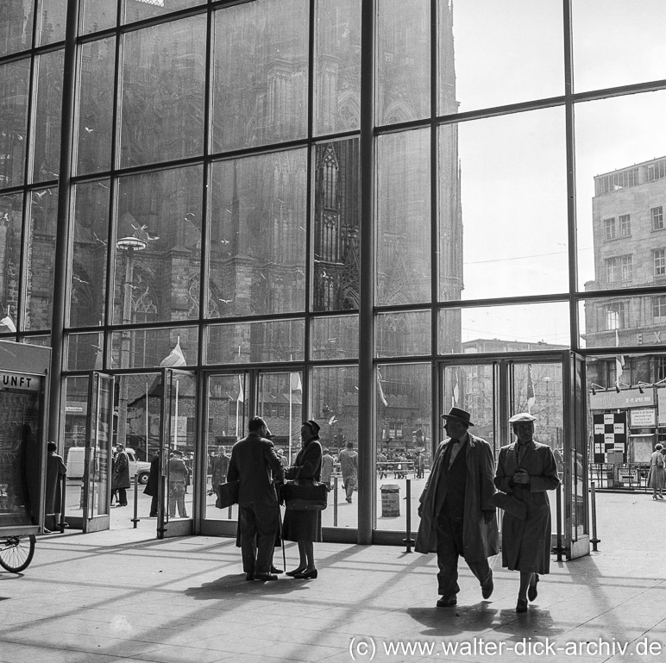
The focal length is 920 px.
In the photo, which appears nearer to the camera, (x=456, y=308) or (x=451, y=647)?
(x=451, y=647)

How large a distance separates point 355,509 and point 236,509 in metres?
2.07

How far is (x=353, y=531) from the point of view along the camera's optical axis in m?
13.2

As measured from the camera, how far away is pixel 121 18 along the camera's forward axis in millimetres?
16711

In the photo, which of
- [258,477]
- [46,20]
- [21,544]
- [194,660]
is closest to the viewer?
[194,660]

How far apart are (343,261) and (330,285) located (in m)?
0.43

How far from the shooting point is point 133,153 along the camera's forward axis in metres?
16.3

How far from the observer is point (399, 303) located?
1350 cm

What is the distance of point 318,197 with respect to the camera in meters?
14.4

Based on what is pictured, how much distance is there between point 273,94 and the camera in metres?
15.1

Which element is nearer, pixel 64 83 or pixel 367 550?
pixel 367 550

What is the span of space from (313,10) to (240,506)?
28.6ft

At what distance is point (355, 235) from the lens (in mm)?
13850

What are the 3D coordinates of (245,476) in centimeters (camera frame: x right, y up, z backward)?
(-89, -147, -938)

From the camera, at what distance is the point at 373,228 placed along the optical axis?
45.0 feet

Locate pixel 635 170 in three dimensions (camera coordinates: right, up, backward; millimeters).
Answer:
(4117, 2196, -12534)

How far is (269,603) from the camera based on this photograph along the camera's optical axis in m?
7.94

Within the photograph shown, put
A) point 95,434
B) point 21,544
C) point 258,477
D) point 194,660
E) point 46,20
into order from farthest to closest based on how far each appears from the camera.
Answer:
1. point 46,20
2. point 95,434
3. point 21,544
4. point 258,477
5. point 194,660

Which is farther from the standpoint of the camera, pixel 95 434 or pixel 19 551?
pixel 95 434

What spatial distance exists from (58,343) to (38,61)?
5.58m

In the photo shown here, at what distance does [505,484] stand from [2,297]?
12.5 m

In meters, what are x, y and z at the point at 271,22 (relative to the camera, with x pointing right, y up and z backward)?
(-1.03, 5.14, -15.34)

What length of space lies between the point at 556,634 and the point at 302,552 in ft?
11.5
